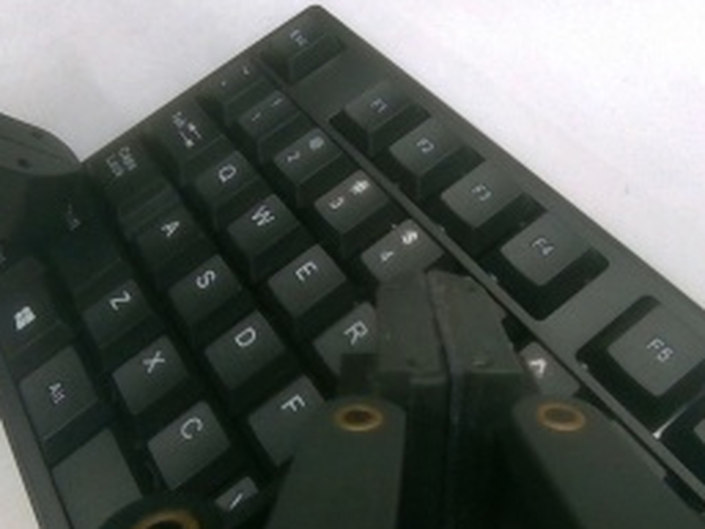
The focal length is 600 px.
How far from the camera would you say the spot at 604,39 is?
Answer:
Somewhere near 6.9 in.
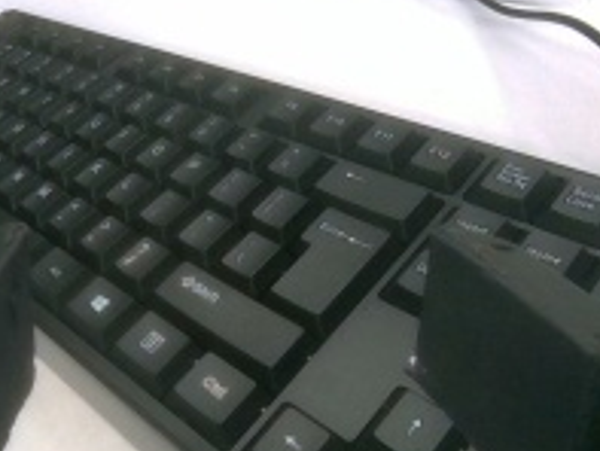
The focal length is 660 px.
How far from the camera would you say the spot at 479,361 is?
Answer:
Somewhere near 3.4 in.
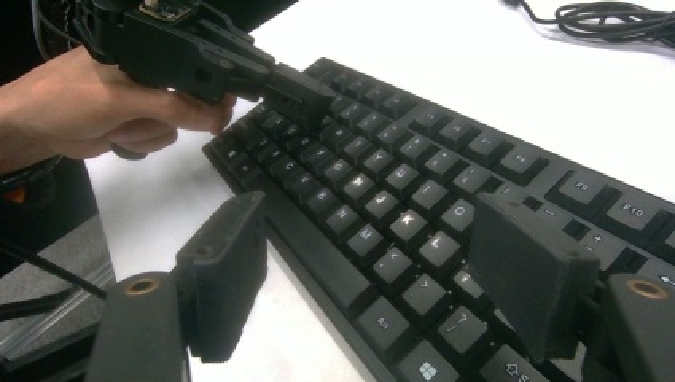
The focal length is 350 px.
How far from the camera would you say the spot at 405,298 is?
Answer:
Somewhere near 5.5 in.
